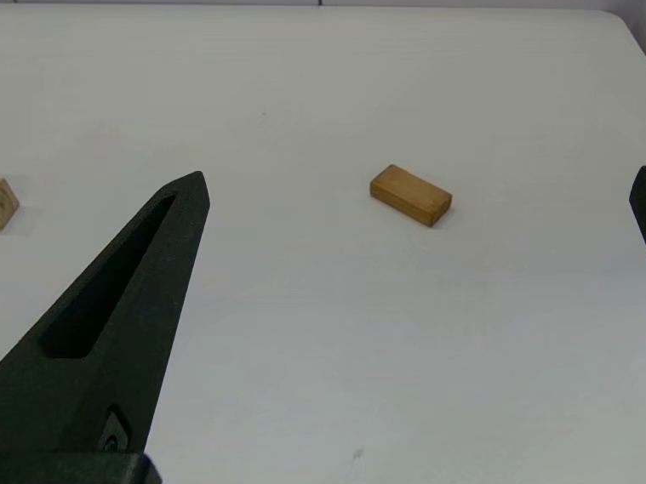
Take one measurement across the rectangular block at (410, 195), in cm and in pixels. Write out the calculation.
Actual span ≈ 6.3 cm
Edge pixels: (375, 177), (444, 212)
Span in pixels = √((444 − 375)² + (212 − 177)²) = 77 px
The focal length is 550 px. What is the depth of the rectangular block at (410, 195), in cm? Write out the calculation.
Distance from the camera = focal length × actual span ÷ span in pixels = 550 × 6.3 ÷ 77 = 45.0 cm
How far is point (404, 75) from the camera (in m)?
0.593
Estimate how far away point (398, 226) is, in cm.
42.7
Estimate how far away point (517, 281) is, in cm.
38.5
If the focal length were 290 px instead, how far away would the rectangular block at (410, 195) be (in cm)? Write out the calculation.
Distance from the camera = focal length × actual span ÷ span in pixels = 290 × 6.3 ÷ 77 = 23.7 cm
